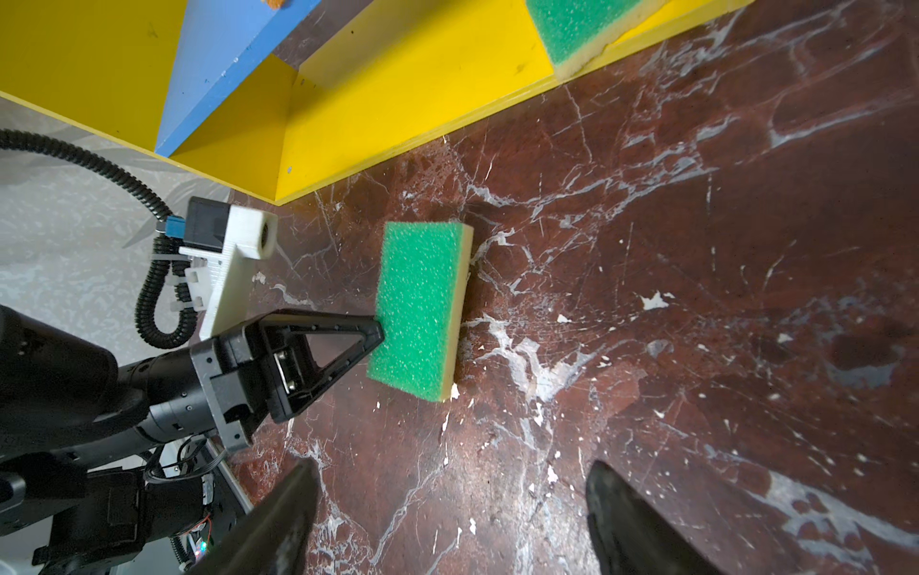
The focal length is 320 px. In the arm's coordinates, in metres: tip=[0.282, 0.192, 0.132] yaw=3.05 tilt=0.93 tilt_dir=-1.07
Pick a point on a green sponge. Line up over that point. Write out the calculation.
Green sponge: pixel (426, 250)
Going straight down, the gripper lands at: (572, 426)
Offset right in the image ≈ -0.078 m
Offset up in the image ≈ 0.109 m
Image right, in the arm's axes = (cos(yaw), sin(yaw)) = (cos(3.05), sin(3.05)) = (-0.996, 0.091)
Image up, in the arm's axes = (-sin(yaw), cos(yaw)) = (-0.091, -0.996)
Move = offset right · image right + offset up · image up = -0.078 · (-0.996, 0.091) + 0.109 · (-0.091, -0.996) = (0.068, -0.116) m
Goal = tip + move = (0.282, 0.192) + (0.068, -0.116) = (0.350, 0.076) m
Length of the move = √(0.068² + (-0.116)²) = 0.134 m
Lined up before moving (within 0.02 m)? 0.134 ≥ 0.02, so no
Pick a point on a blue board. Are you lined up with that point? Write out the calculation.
Blue board: pixel (231, 30)
Going straight down, the gripper lands at: (572, 426)
Offset right in the image ≈ -0.182 m
Offset up in the image ≈ 0.268 m
Image right, in the arm's axes = (cos(yaw), sin(yaw)) = (cos(3.05), sin(3.05)) = (-0.996, 0.091)
Image up, in the arm's axes = (-sin(yaw), cos(yaw)) = (-0.091, -0.996)
Move = offset right · image right + offset up · image up = -0.182 · (-0.996, 0.091) + 0.268 · (-0.091, -0.996) = (0.157, -0.283) m
Goal = tip + move = (0.282, 0.192) + (0.157, -0.283) = (0.439, -0.091) m
Length of the move = √(0.157² + (-0.283)²) = 0.324 m
Lined up (within 0.02 m)? 0.324 ≥ 0.02, so no
